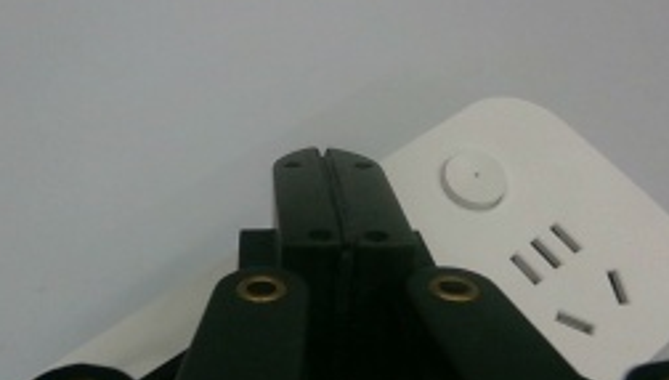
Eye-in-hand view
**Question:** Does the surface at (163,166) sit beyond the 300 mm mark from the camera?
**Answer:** no

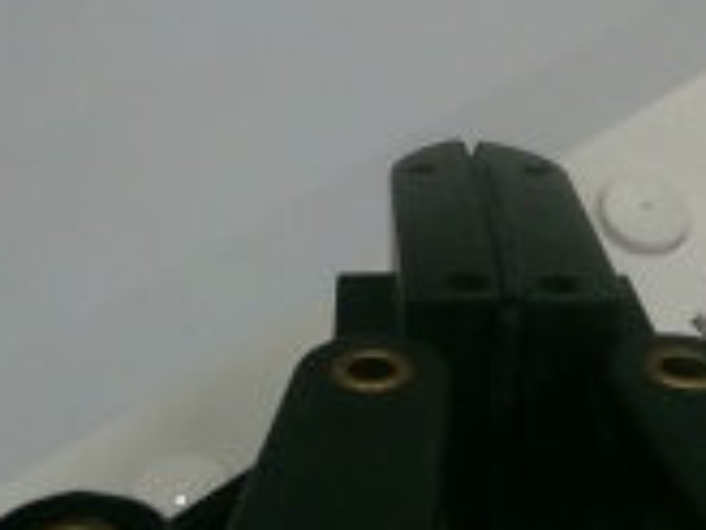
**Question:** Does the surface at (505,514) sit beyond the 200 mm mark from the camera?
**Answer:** no

